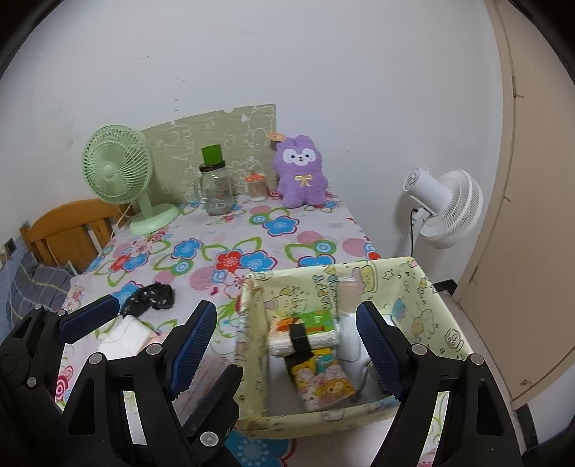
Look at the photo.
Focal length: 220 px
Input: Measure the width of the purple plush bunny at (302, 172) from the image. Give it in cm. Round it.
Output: 13 centimeters.
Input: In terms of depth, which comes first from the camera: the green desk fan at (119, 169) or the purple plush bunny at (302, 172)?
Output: The green desk fan.
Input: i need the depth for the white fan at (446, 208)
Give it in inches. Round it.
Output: 22 inches.
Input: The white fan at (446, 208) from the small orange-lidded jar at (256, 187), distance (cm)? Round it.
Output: 59 centimeters.
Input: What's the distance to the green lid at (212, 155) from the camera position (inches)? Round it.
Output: 20 inches.
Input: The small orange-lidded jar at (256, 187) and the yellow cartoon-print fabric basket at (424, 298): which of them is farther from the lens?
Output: The small orange-lidded jar.
